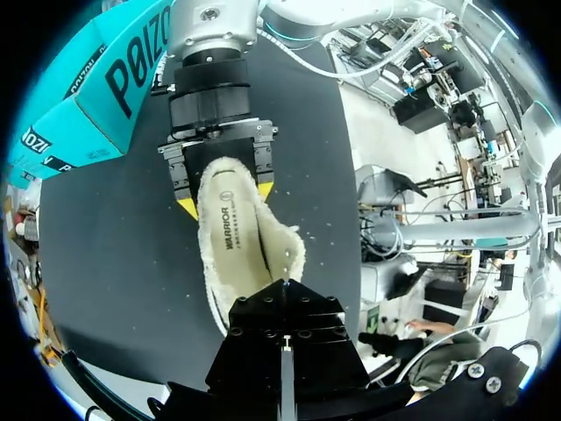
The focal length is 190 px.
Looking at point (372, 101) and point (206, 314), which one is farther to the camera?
point (372, 101)

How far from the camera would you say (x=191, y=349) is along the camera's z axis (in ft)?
0.646

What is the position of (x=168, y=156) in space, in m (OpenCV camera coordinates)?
(-0.128, -0.064, 0.167)

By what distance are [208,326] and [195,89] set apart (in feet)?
0.936

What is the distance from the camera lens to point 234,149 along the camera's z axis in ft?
0.835

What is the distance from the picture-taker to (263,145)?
0.199 meters

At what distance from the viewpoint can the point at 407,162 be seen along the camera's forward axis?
64.36 inches

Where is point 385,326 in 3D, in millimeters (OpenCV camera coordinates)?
(929, 1038, 1313)

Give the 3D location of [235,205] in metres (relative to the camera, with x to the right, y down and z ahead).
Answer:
(-0.061, -0.012, 0.221)

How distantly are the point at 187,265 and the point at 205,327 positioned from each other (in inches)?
3.75

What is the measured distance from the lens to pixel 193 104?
12.8cm

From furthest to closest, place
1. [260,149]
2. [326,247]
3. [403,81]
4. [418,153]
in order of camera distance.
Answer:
[418,153] > [403,81] > [326,247] > [260,149]

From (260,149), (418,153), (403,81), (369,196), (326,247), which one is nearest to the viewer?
(260,149)

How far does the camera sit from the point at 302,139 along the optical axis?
30.0cm

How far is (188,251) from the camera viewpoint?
0.218 meters

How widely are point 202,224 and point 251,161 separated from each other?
0.385 feet

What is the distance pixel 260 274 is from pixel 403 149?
210.2 centimetres

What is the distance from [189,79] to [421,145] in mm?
2702

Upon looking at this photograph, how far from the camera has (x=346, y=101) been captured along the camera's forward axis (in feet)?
4.551

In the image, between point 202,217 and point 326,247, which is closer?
point 202,217

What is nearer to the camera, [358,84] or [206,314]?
[206,314]

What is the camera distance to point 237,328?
68mm

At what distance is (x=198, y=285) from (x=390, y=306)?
5.778 feet
